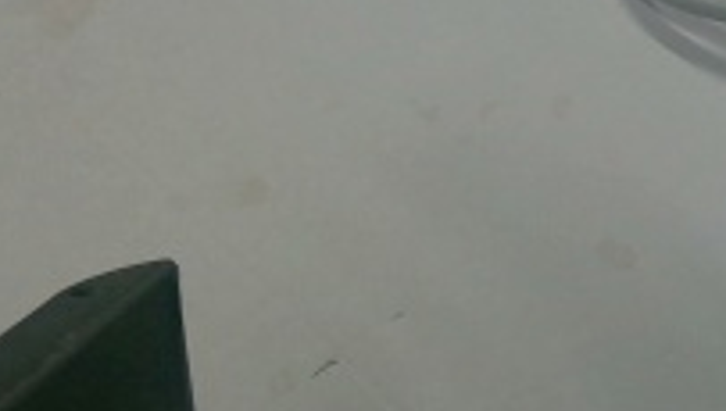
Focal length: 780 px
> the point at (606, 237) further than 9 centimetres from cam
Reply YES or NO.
YES
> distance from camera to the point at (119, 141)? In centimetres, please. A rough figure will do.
21 centimetres
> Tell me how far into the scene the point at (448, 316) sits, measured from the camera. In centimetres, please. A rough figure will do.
17 centimetres
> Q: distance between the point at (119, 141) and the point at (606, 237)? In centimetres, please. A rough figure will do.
13 centimetres
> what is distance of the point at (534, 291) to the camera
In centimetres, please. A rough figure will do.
17 centimetres
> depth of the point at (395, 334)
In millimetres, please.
172 millimetres
